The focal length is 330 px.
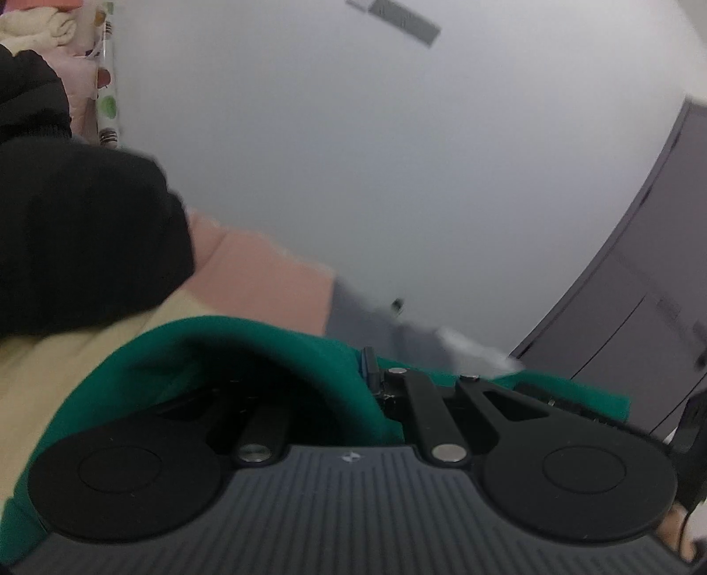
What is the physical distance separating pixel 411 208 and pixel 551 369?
1041 mm

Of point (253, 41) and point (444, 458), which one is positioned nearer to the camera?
point (444, 458)

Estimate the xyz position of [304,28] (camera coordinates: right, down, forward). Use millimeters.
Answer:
(-172, -862, 864)

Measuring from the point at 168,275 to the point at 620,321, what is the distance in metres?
1.610

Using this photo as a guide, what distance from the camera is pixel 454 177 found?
3.857 feet

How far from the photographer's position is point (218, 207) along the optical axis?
1213mm

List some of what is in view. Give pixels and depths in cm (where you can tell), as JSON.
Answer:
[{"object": "black garment", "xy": [80, 231], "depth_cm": 15.1}, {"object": "green garment", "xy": [248, 354]}, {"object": "dark cabinet", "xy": [641, 288], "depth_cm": 106.6}, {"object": "white wall", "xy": [398, 155], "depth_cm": 113.2}]

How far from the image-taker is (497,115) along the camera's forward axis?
40.89 inches

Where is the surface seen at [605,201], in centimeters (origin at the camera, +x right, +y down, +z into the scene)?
(117.4, -39.4, 120.0)

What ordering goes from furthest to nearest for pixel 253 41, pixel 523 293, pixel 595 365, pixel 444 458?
1. pixel 523 293
2. pixel 595 365
3. pixel 253 41
4. pixel 444 458

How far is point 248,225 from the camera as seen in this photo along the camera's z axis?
4.137ft

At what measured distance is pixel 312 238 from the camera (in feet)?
4.270

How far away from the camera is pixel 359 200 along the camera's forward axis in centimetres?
122.0

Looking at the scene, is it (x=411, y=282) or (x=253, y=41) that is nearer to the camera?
(x=253, y=41)

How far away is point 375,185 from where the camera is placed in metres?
1.194

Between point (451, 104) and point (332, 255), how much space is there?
75.5cm

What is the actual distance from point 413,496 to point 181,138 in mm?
1340

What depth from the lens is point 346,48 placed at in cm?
91.5
